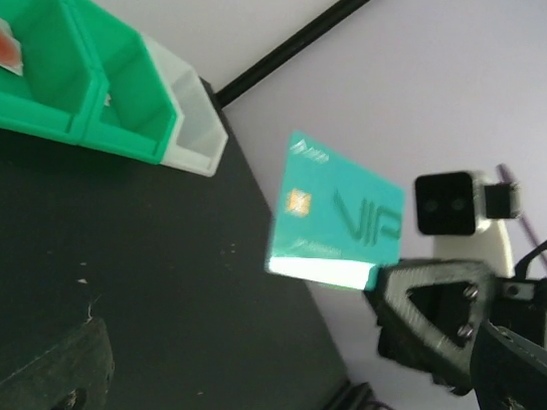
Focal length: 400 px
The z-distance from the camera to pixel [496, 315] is 21.8 cm.
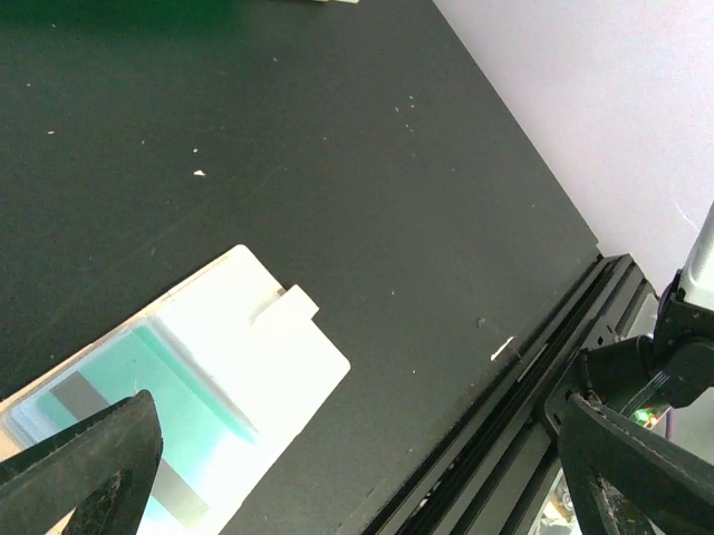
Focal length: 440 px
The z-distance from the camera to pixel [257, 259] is 27.1 cm.
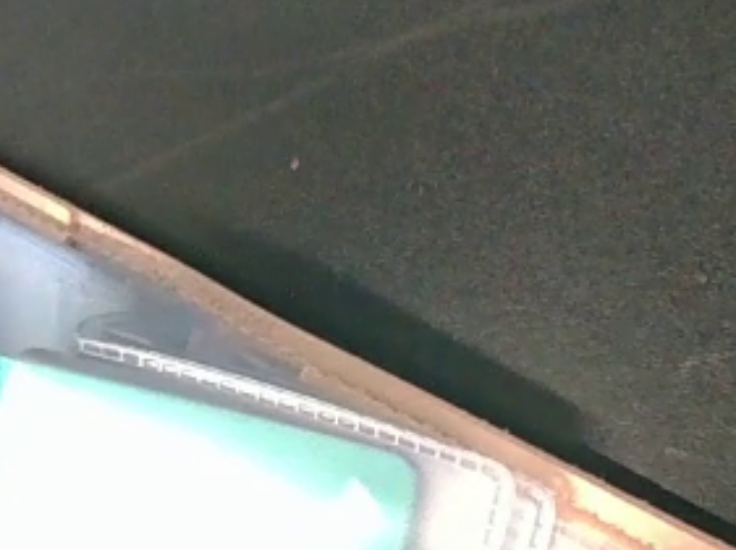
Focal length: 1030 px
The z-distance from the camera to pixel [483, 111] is 10.9 cm.
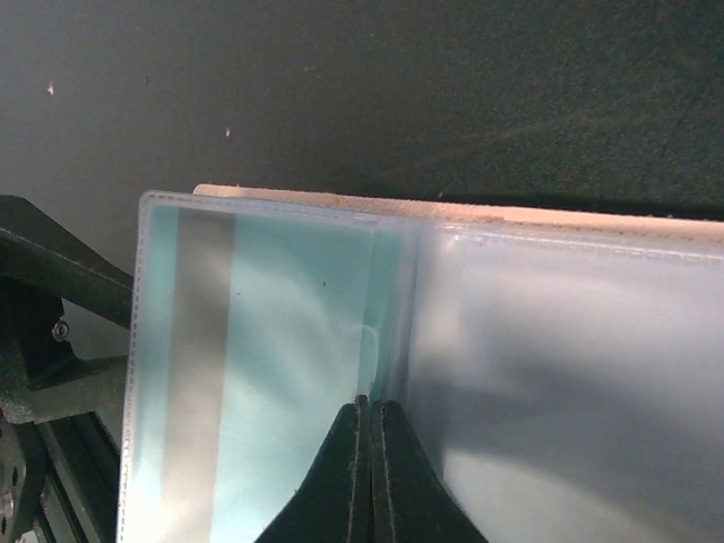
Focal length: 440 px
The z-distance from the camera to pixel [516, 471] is 7.6 cm.
